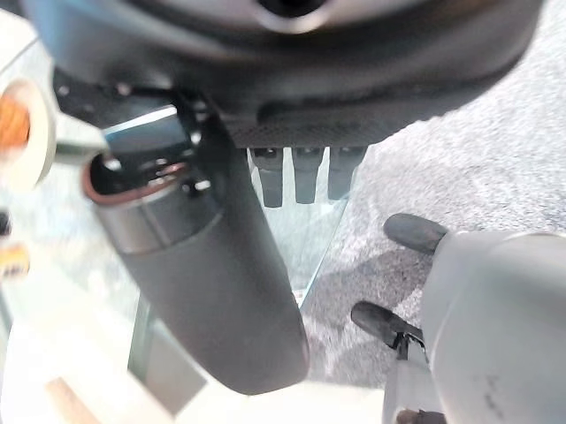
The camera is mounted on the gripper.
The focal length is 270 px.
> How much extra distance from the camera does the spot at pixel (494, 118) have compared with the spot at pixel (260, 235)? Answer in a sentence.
I'd say 17.6 inches.
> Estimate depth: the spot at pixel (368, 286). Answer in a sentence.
It's roughly 24.3 inches from the lens.
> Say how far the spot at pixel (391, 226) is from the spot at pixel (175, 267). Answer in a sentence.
That's roughly 22.7 inches.
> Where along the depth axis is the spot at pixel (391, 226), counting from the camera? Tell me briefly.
22.8 inches.
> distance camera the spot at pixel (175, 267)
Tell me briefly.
2.7 inches.
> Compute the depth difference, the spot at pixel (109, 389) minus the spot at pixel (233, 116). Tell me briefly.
Roughly 14.1 inches farther from the camera.
